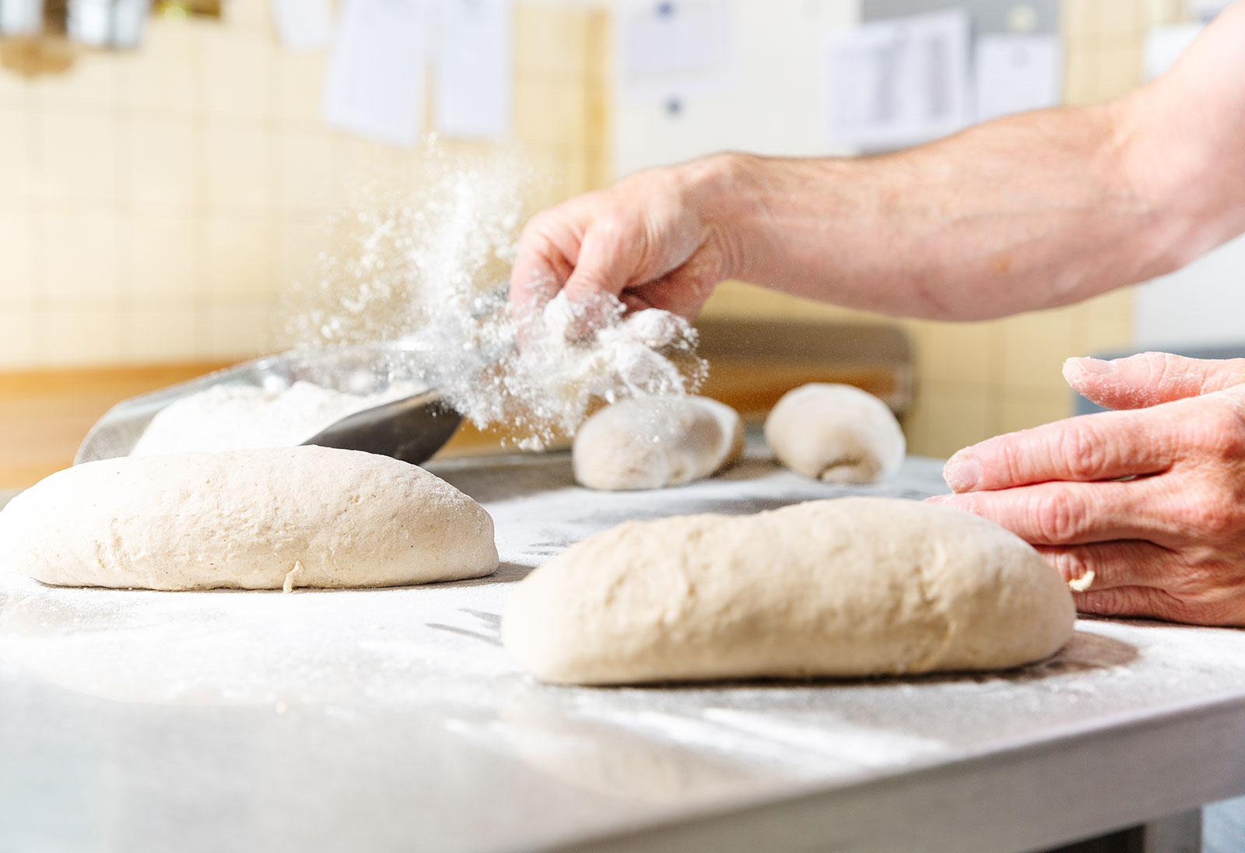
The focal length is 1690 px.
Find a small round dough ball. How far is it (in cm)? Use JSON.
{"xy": [657, 442], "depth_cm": 108.4}
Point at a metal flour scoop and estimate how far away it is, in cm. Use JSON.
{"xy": [317, 367], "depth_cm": 109.6}
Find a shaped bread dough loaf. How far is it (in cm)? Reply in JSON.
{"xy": [790, 598], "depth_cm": 70.2}
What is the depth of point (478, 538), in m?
0.84
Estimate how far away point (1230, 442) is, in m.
0.77
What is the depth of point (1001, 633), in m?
0.71
